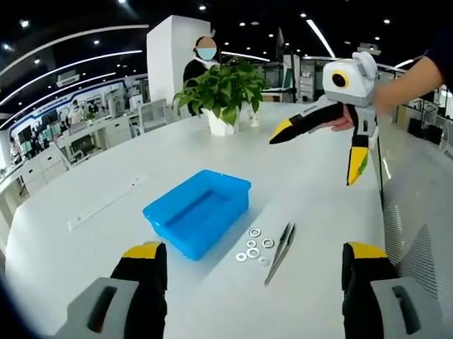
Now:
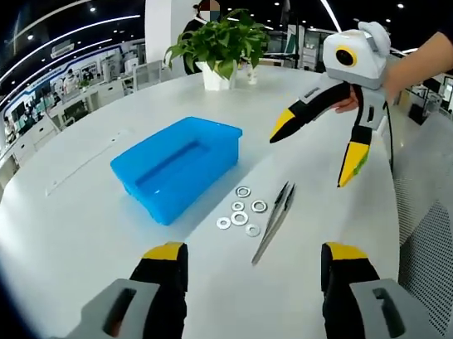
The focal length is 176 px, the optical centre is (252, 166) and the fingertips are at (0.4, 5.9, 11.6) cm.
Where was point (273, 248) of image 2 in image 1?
[280, 273]
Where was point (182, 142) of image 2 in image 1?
[201, 192]
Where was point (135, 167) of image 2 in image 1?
[164, 213]
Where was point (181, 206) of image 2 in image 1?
[206, 245]
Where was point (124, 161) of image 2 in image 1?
[155, 208]
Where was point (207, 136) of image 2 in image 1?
[222, 187]
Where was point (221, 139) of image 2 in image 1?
[233, 190]
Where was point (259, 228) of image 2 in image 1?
[268, 259]
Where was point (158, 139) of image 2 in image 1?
[181, 190]
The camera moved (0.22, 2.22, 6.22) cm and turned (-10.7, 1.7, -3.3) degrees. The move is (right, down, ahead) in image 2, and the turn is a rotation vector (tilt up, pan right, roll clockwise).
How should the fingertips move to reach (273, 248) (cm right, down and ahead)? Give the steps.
Match in image 1: (280, 273)
Lens distortion: too large to triangulate
Depth by eye ≈ 16.2 cm
Right of the camera ≈ 2.0 cm
Down from the camera ≈ 8.3 cm
Offset = (right, down, depth) - fingertips = (2.0, 8.3, 16.2) - (0.4, 5.9, 11.6) = (1.6, 2.4, 4.6) cm
If I closed now, would that point be between the fingertips? no
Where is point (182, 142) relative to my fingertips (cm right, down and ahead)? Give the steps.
Match in image 1: (201, 192)
Lens distortion: too large to triangulate
Depth by eye ≈ 29.3 cm
Right of the camera ≈ -12.5 cm
Down from the camera ≈ -4.2 cm
Offset = (right, down, depth) - fingertips = (-12.5, -4.2, 29.3) - (0.4, 5.9, 11.6) = (-12.9, -10.1, 17.7) cm
If I closed now, would that point be between the fingertips? no
